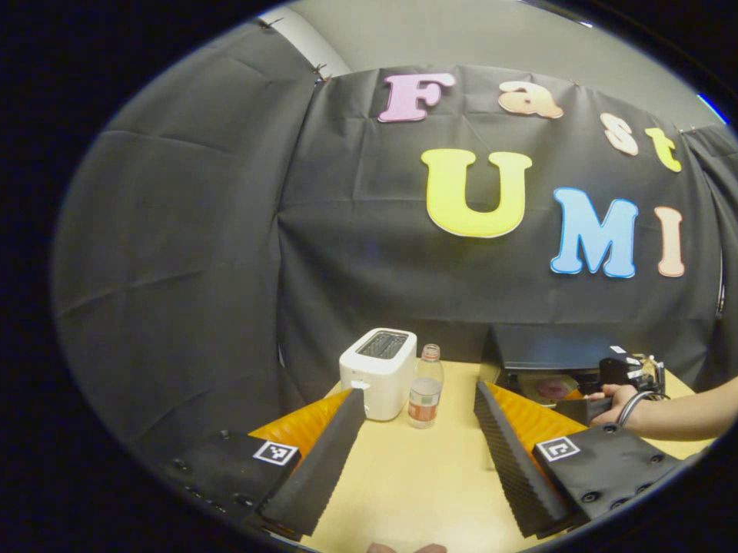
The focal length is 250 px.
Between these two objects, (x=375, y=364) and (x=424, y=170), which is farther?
(x=424, y=170)

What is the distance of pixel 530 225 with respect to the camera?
0.61 m

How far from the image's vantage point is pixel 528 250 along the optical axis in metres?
0.63

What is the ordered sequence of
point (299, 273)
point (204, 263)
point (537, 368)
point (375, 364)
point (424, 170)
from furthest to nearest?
point (299, 273) → point (424, 170) → point (204, 263) → point (375, 364) → point (537, 368)

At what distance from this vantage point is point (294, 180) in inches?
33.12

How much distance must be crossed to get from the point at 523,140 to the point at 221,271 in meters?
1.05

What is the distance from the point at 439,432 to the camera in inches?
16.11

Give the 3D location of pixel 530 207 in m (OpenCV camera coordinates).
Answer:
(0.485, -0.248, 0.606)

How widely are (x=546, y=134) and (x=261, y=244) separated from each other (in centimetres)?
106.2

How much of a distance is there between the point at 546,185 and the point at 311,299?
91.8cm

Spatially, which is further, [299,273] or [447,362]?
[299,273]

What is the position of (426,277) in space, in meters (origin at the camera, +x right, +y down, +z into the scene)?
(0.177, 0.004, 0.745)

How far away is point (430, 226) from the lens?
0.72 m

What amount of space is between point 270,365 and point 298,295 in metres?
0.31

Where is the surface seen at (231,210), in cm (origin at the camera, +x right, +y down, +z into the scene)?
(-41.6, -21.5, 62.0)

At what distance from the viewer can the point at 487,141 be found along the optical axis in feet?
2.06

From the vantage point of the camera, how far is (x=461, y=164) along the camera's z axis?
660 mm

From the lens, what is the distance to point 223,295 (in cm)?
61.7

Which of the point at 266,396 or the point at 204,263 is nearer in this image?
the point at 204,263

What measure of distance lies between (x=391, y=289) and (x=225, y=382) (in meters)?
0.64

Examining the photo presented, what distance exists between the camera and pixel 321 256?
0.85m

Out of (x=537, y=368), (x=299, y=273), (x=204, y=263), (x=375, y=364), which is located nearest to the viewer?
(x=537, y=368)

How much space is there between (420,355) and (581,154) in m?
1.01
